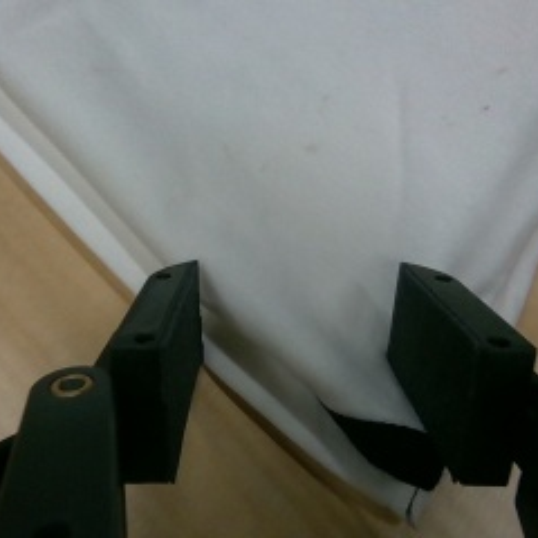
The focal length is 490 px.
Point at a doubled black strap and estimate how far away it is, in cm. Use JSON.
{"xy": [397, 447], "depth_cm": 8.9}
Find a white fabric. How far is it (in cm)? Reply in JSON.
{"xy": [303, 142], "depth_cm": 12.8}
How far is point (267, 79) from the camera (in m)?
0.140
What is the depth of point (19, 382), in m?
0.106
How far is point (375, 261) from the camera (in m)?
0.108
